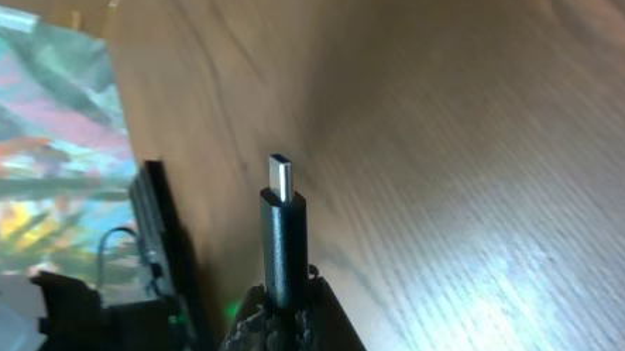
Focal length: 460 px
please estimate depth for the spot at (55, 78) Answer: 82.0 centimeters.
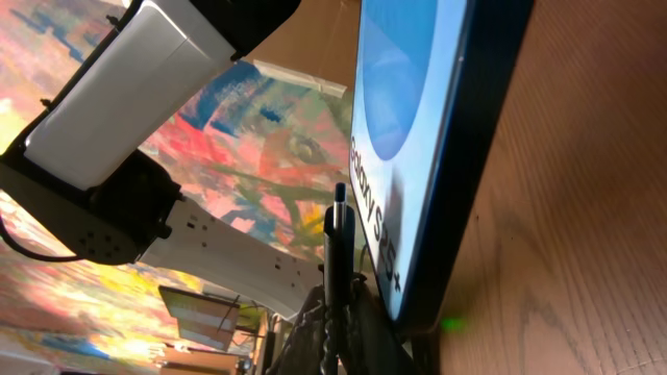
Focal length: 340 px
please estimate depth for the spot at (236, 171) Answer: 114.9 centimeters.
